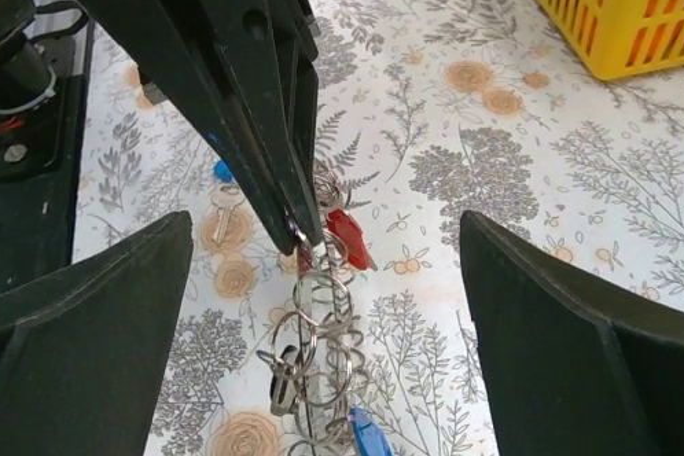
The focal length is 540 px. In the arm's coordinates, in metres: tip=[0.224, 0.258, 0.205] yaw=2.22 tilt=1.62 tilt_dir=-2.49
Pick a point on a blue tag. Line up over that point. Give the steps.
Blue tag: pixel (375, 451)
Spot straight below the gripper: (369, 426)
Gap right in the image: about 0.002 m
Gap up in the image: about -0.012 m
Image right, in the arm's axes = (cos(yaw), sin(yaw)) = (cos(2.22), sin(2.22)) = (-0.605, 0.797)
Image up, in the arm's axes = (-sin(yaw), cos(yaw)) = (-0.797, -0.605)
Move = gap right * image right + gap up * image up = 0.002 * (-0.605, 0.797) + (-0.012) * (-0.797, -0.605) = (0.008, 0.009) m
Target = tip + move = (0.224, 0.258) + (0.008, 0.009) = (0.232, 0.267) m
Distance to move = sqrt(0.008^2 + 0.009^2) = 0.012 m
Lined up before the move (within 0.02 m)? 0.012 < 0.02, so yes
